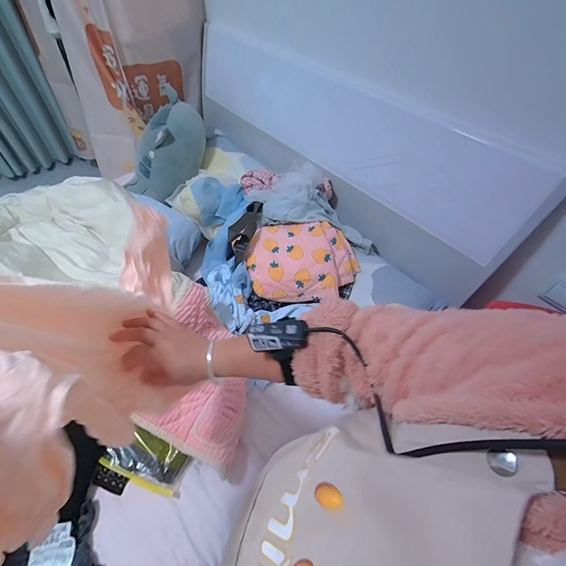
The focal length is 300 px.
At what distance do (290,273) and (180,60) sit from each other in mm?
1182

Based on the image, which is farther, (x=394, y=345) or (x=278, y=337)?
(x=278, y=337)

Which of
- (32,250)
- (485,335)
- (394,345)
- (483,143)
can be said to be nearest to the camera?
(485,335)

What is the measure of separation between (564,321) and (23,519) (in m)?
0.439

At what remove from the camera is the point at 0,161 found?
2.026 meters

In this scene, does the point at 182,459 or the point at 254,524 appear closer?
the point at 254,524

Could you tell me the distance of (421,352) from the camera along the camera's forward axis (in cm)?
26.2

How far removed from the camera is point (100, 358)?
0.383 meters

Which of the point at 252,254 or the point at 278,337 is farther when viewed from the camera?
the point at 252,254

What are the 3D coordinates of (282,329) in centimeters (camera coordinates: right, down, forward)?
(-0.1, 5.6, 35.2)

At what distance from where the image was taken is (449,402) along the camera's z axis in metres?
0.203

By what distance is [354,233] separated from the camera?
103.6cm

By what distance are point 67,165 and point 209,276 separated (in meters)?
2.143

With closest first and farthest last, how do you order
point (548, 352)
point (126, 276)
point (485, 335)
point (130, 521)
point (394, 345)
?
point (548, 352) < point (485, 335) < point (394, 345) < point (126, 276) < point (130, 521)

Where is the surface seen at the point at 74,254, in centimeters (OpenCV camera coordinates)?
(-59.2, -8.2, 83.8)

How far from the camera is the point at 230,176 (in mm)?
1186

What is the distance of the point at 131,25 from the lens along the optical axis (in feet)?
3.772

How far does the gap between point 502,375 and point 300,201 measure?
2.917 ft

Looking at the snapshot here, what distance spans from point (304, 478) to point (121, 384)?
11.71 inches

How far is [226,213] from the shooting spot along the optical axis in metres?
1.105

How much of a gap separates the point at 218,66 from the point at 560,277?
150.7 cm

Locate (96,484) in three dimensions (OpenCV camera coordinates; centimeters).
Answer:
(-43.2, 46.8, 68.6)

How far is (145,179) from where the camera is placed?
1.172 metres
